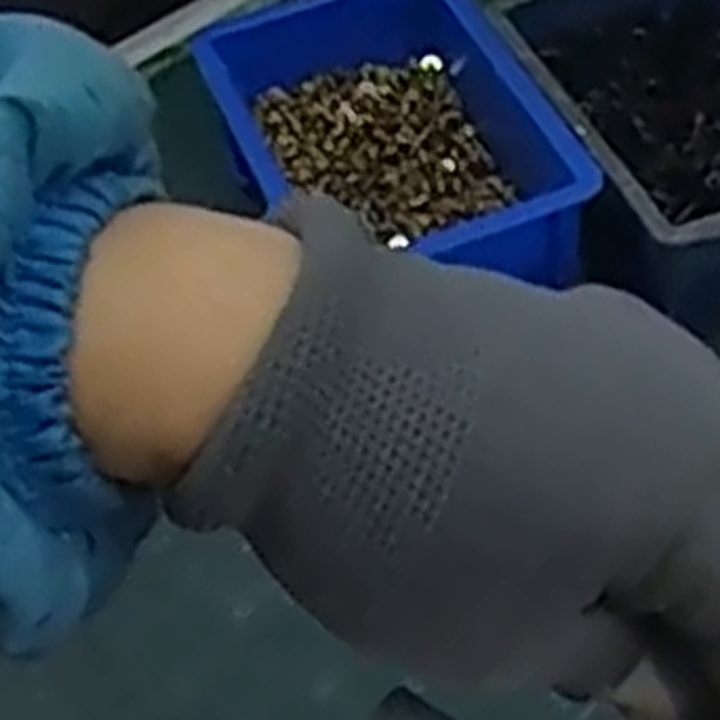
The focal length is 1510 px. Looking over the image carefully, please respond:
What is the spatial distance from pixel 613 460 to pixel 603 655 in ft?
0.15

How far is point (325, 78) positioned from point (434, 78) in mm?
41

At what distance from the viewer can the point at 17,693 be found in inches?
16.55

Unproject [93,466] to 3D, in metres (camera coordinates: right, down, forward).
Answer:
(-0.040, 0.016, 0.233)

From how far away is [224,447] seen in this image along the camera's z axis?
0.735 ft

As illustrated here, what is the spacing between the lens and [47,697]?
42.1 centimetres

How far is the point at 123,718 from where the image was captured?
411 mm

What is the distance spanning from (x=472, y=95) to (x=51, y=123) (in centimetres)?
35.2

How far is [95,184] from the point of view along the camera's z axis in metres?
0.24

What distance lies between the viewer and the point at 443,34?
0.56 meters

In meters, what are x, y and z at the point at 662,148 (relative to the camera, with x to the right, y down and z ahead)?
(0.103, -0.072, 0.507)

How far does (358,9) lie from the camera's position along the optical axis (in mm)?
555

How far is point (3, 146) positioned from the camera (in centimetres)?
21.7

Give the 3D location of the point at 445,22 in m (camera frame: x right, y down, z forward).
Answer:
(0.032, -0.127, 0.561)

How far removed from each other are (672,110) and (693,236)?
0.307 ft

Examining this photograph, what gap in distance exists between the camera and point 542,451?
0.22 metres

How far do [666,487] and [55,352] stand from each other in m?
0.09

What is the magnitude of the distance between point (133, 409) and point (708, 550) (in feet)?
0.29
